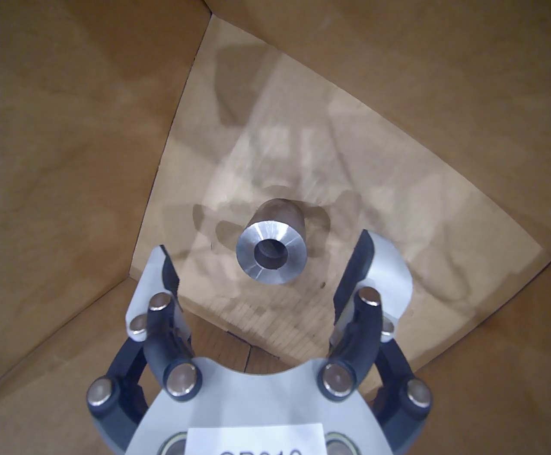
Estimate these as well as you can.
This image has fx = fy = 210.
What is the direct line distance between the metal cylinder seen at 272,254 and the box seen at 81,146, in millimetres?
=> About 114 mm
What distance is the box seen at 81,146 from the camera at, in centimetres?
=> About 10 cm
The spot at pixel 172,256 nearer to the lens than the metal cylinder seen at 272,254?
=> Nope
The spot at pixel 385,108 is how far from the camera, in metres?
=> About 0.12 m
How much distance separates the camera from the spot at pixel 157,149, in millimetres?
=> About 148 mm
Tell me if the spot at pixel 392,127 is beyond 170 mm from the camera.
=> Nope
